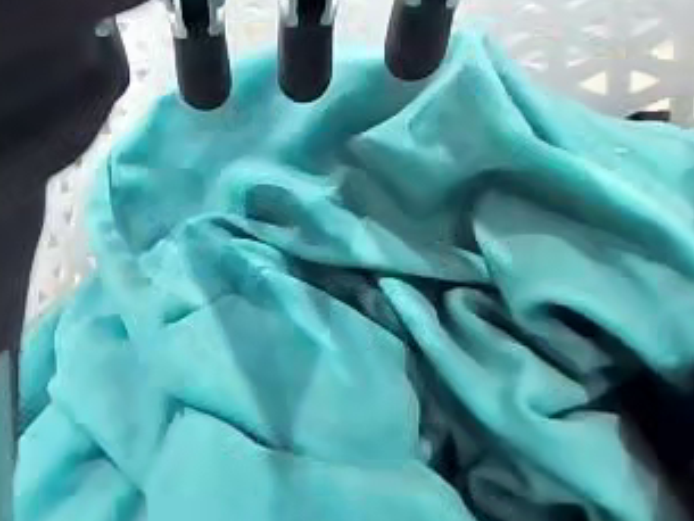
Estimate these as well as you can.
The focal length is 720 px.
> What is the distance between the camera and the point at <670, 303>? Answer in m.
It's about 0.198 m away.
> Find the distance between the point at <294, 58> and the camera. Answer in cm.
That's 17.0 cm.
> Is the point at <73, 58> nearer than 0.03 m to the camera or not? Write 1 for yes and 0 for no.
0
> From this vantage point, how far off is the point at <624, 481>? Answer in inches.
That's 7.4 in.
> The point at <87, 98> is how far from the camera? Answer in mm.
The depth is 65 mm.
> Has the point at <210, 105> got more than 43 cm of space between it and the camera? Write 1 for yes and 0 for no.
0
